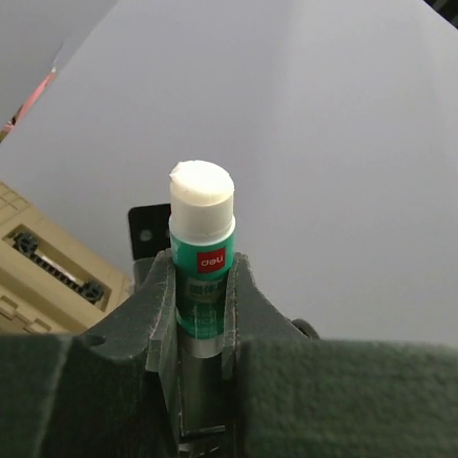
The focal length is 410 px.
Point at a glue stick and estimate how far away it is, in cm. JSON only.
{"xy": [203, 187], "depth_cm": 11.0}
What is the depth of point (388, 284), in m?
0.77
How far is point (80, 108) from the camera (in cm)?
82.8
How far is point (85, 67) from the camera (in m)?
0.82
